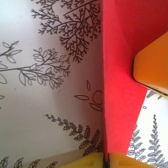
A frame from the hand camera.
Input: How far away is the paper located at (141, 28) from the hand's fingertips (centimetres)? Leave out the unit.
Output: 7.8
